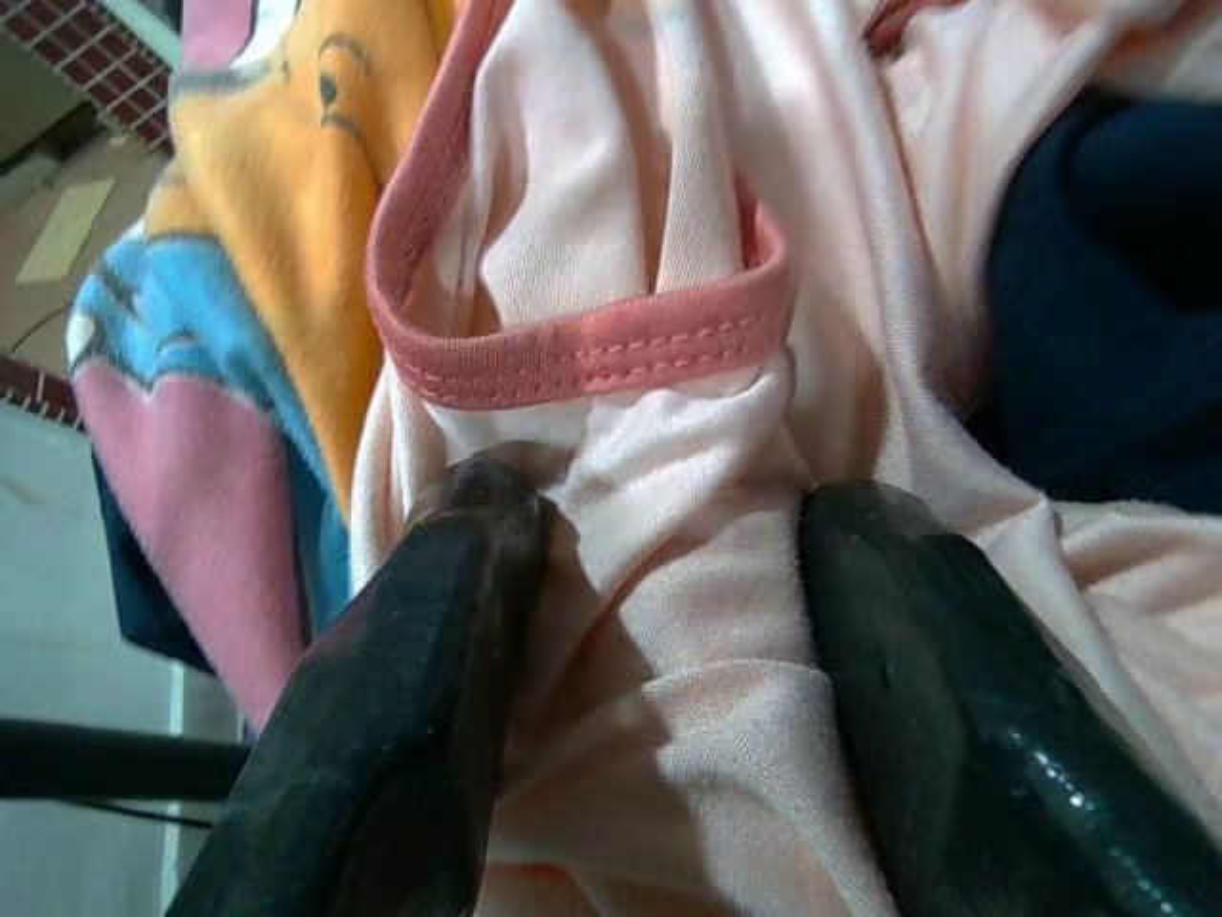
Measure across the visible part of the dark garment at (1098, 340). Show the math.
True size ~ 4.9 cm
Opposite edges: (1098, 94), (1098, 499)
Apparent size = 499 - 94 = 405 px
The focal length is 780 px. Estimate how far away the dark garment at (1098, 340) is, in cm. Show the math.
Distance = focal length * true size / apparent size = 780 * 4.9 / 405 = 9.4 cm
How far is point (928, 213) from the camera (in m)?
0.103
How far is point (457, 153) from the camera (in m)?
0.106
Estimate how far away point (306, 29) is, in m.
0.139
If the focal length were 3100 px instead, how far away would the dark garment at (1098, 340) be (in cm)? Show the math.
Distance = focal length * true size / apparent size = 3100 * 4.9 / 405 = 37.5 cm
